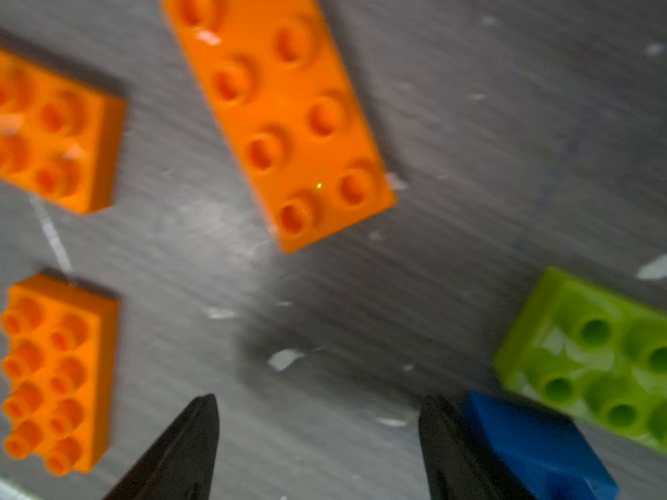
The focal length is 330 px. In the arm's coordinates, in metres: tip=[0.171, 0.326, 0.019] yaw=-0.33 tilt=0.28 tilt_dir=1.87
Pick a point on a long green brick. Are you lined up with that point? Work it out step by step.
Long green brick: pixel (654, 375)
Going straight down, the gripper lands at: (335, 390)
Offset right in the image ≈ 0.077 m
Offset up in the image ≈ 0.021 m
Image right, in the arm's axes = (cos(yaw), sin(yaw)) = (cos(-0.33), sin(-0.33)) = (0.946, -0.324)
Image up, in the arm's axes = (-sin(yaw), cos(yaw)) = (0.324, 0.946)
Move = offset right × image right + offset up × image up = 0.077 × (0.946, -0.324) + 0.021 × (0.324, 0.946) = (0.080, -0.005) m
Goal = tip + move = (0.171, 0.326) + (0.080, -0.005) = (0.251, 0.321) m
Length of the move = √(0.080² + (-0.005)²) = 0.080 m
Lined up (within 0.02 m)? 0.080 ≥ 0.02, so no
